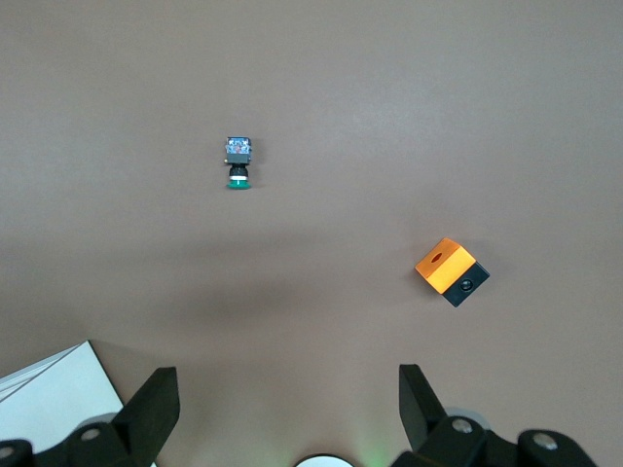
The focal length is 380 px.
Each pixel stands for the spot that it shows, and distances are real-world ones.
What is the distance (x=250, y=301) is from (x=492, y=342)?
42.3cm

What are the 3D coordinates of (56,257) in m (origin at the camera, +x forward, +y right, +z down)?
(0.646, -0.444, 0.039)

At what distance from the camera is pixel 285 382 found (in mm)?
673

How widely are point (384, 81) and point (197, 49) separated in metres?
0.295

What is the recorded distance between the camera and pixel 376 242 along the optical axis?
24.53 inches

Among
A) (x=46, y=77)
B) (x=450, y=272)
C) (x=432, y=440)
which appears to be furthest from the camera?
(x=46, y=77)

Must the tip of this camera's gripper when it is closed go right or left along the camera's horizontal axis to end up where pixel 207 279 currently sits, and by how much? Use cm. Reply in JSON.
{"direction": "left", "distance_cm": 17.0}

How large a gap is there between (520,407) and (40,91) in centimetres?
97.2

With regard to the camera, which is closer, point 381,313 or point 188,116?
point 188,116

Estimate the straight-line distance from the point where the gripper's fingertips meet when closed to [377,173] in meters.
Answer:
0.481

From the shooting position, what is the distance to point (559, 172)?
59.3 centimetres

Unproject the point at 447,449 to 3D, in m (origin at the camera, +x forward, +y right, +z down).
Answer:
(0.096, 0.034, 0.055)

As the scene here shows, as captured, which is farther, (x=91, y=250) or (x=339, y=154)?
(x=91, y=250)

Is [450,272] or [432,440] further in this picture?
[450,272]

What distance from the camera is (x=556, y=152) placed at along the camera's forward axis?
1.927 ft

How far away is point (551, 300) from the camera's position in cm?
63.0

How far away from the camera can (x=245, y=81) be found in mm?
586

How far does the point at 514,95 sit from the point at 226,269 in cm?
53.7

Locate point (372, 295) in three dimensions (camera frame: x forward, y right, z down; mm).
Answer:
(639, 99, 102)

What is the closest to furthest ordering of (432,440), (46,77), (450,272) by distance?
(432,440)
(450,272)
(46,77)

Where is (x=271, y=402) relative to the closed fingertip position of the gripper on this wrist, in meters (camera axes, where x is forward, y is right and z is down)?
(0.517, -0.067, 0.244)

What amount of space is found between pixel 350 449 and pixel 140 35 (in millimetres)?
793

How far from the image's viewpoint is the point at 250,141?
601mm

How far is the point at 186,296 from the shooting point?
2.134 feet

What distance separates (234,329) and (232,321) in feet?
0.048

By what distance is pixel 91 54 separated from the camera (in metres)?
0.587

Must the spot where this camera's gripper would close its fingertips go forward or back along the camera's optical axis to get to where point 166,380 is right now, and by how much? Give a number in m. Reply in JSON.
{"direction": "back", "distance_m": 0.023}
